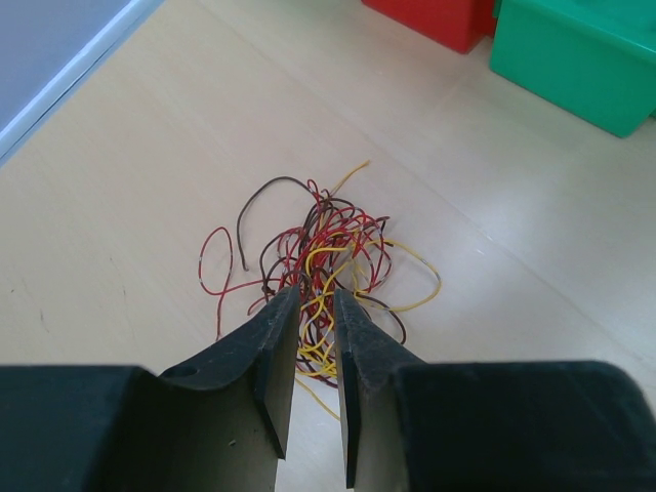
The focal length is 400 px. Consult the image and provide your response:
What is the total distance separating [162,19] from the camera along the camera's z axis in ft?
1.218

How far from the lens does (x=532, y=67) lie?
252 mm

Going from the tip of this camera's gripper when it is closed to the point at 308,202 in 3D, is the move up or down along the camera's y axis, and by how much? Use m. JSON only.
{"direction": "up", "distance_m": 0.052}

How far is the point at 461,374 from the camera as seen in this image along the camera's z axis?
35 mm

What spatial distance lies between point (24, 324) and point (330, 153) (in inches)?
11.35

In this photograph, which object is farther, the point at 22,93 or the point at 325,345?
the point at 22,93

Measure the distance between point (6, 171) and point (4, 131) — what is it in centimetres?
4.7

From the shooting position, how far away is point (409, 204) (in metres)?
0.276

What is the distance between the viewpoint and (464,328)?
0.249 m

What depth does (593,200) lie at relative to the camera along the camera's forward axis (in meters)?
0.249

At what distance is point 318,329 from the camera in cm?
25.5

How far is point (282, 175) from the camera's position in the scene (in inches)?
11.95

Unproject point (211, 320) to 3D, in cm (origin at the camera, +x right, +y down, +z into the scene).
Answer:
(-8.6, 5.0, 29.0)

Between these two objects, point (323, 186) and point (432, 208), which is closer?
point (432, 208)

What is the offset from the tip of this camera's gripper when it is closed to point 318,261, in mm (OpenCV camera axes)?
(-3, -10, 117)

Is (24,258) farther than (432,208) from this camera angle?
Yes

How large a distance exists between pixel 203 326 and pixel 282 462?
0.353 ft

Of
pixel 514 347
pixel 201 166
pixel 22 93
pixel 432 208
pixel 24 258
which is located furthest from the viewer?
pixel 22 93

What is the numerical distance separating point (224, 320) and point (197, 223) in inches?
3.14

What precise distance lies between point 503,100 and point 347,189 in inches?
4.89

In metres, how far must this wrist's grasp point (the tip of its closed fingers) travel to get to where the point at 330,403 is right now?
0.136

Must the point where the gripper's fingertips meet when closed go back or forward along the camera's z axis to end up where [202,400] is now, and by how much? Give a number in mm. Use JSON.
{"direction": "back", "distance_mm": 97}

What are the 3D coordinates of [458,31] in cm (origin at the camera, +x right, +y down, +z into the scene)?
(8.7, -15.1, 27.2)

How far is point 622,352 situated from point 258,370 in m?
0.232

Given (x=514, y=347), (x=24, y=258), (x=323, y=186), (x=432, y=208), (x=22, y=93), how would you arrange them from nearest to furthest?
(x=514, y=347) < (x=432, y=208) < (x=323, y=186) < (x=24, y=258) < (x=22, y=93)

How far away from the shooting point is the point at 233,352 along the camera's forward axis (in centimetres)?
8.7

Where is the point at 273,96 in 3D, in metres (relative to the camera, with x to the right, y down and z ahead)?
(-0.047, -0.125, 0.322)
